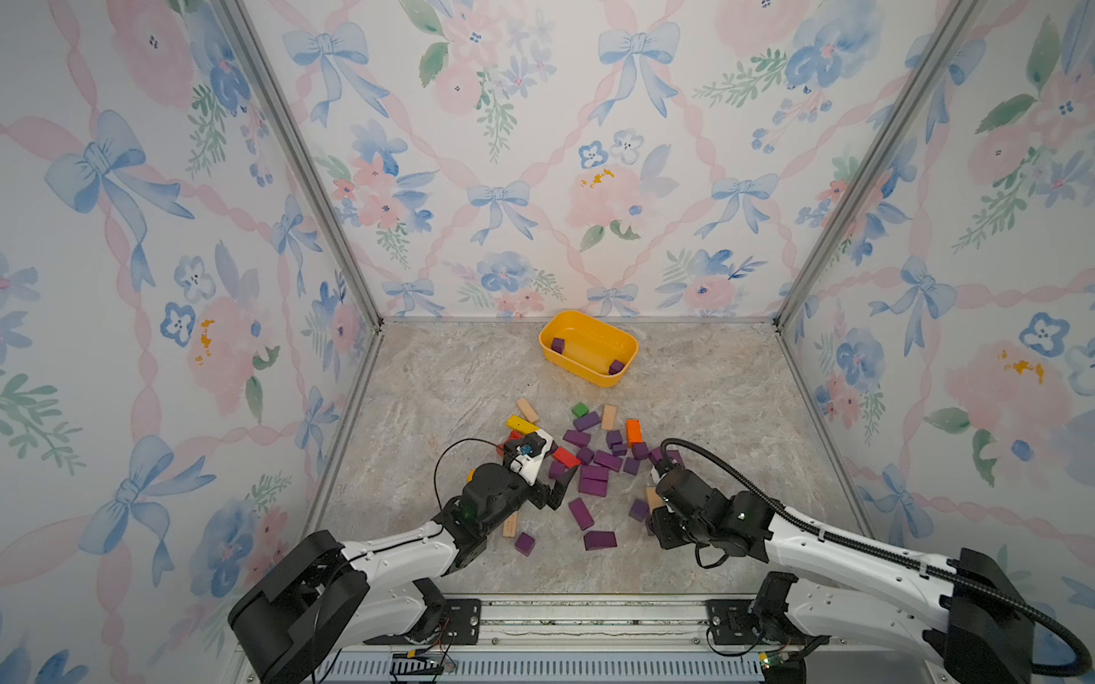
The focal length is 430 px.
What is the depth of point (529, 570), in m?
0.82
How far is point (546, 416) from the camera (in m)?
1.03
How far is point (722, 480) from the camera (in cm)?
93.0
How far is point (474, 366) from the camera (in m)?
1.13
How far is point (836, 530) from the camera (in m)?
0.52
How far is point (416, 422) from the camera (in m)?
1.02
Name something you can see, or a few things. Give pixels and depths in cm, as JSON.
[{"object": "purple cube", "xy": [640, 509], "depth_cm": 86.6}, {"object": "purple cube", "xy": [524, 542], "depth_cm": 82.5}, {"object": "natural wood brick", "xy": [529, 413], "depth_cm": 102.5}, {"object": "natural wood brick", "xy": [608, 417], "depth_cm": 102.4}, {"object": "yellow plastic storage bin", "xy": [592, 343], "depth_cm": 116.6}, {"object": "yellow long brick", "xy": [522, 425], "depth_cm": 100.2}]
